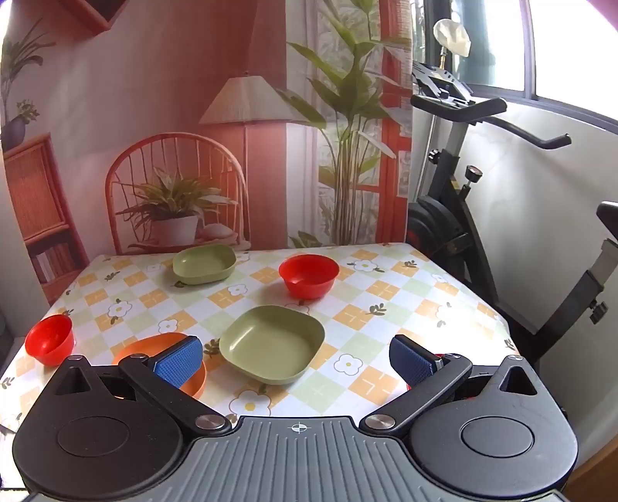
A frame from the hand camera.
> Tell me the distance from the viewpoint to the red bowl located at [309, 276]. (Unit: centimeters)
61.4 centimeters
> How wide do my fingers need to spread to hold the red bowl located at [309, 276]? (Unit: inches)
4.2 inches
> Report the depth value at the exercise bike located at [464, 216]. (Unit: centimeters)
77.1 centimeters
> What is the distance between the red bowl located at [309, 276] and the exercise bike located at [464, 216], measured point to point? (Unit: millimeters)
543 millimeters
